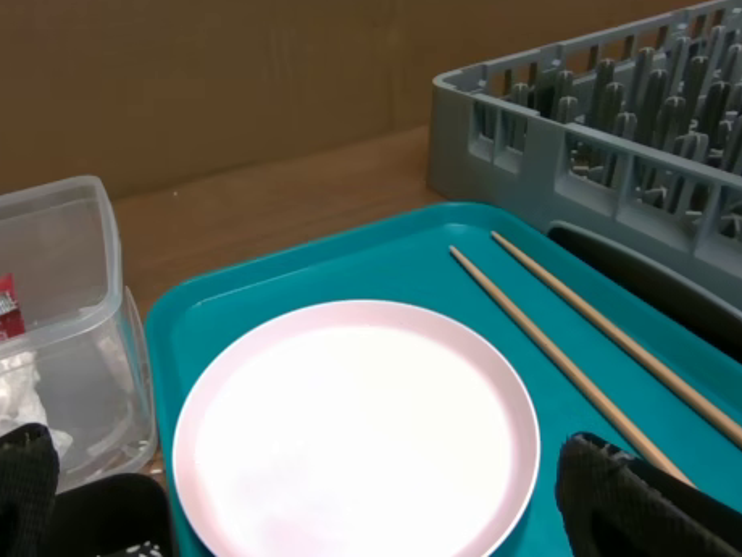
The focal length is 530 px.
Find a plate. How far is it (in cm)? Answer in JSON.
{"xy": [357, 449], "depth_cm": 27.8}
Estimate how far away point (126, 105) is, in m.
0.55
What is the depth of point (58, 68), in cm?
50.9
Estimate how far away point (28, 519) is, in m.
0.09
